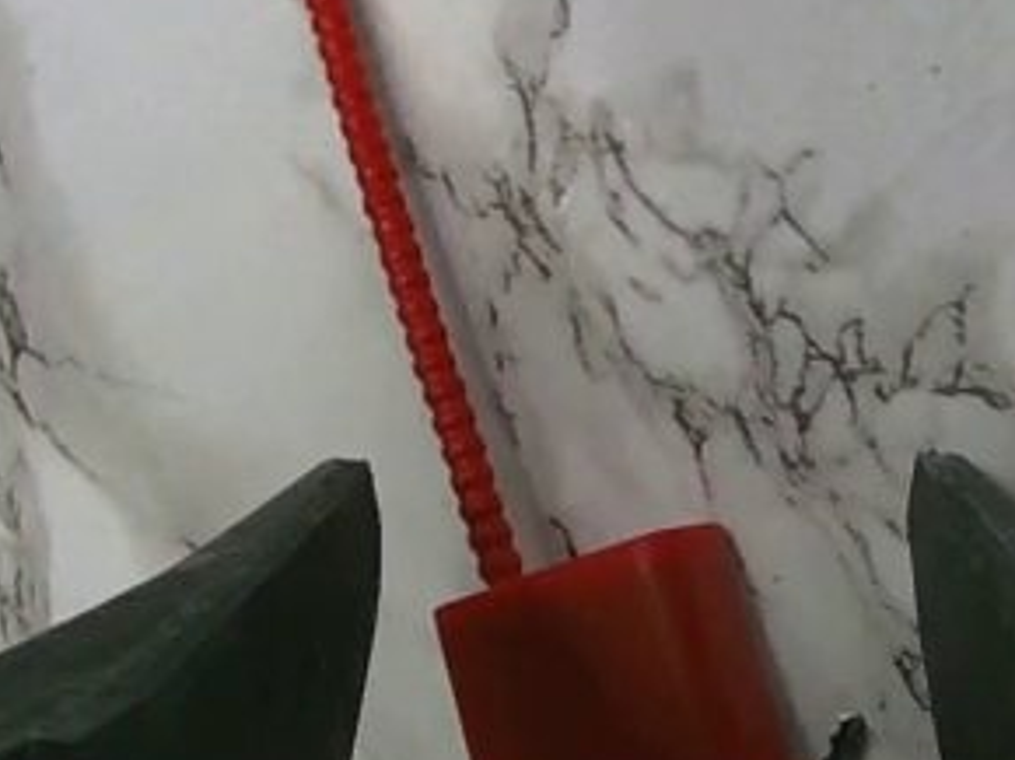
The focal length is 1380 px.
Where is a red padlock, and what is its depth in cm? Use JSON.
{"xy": [607, 674], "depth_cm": 14.8}
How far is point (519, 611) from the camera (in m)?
0.153
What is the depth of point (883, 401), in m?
0.156
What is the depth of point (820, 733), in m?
0.158
